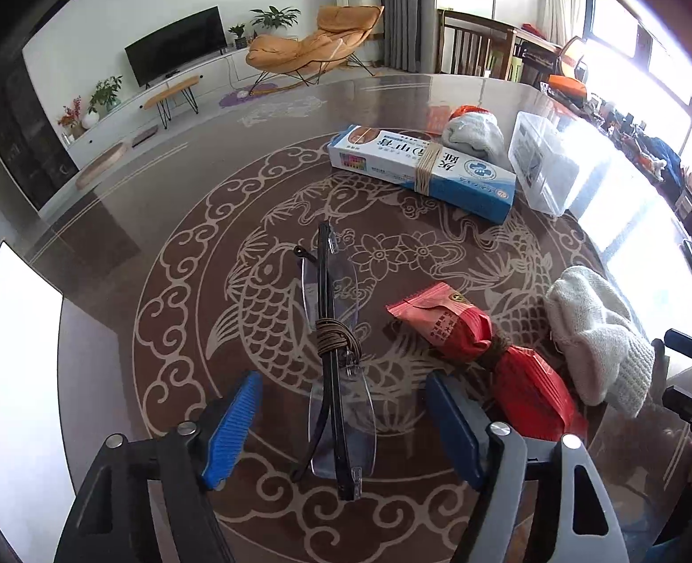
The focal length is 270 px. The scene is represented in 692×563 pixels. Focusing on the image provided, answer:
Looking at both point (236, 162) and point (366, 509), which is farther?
point (236, 162)

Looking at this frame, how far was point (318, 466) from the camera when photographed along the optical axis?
103mm

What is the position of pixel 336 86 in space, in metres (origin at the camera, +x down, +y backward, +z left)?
(-0.302, -0.344, 0.013)

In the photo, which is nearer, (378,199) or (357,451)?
(357,451)

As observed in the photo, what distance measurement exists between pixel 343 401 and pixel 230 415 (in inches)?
2.27

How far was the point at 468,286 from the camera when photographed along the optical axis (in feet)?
0.489

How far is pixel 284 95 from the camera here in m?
0.337

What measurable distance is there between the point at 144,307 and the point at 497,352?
0.213 metres

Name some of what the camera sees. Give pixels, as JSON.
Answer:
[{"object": "white glove", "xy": [601, 336]}]

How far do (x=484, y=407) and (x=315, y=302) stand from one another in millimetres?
106

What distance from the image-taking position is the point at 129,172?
0.894 ft

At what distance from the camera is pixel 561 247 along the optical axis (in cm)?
16.4

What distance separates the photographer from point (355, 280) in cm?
15.4

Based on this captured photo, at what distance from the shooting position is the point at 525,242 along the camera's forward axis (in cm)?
16.6

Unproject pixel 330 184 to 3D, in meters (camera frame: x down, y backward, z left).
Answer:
(-0.075, -0.202, 0.012)

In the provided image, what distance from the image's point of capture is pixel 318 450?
0.107m

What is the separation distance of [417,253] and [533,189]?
12.4 centimetres

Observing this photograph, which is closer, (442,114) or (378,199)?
(378,199)
